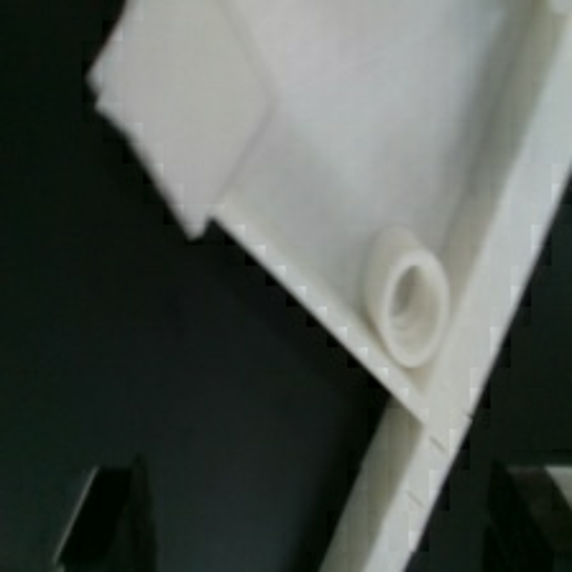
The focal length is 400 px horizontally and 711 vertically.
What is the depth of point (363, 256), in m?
0.20
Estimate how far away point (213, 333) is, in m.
0.19
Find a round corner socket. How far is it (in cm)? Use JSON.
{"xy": [409, 300], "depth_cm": 19.7}
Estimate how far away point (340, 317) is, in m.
0.18
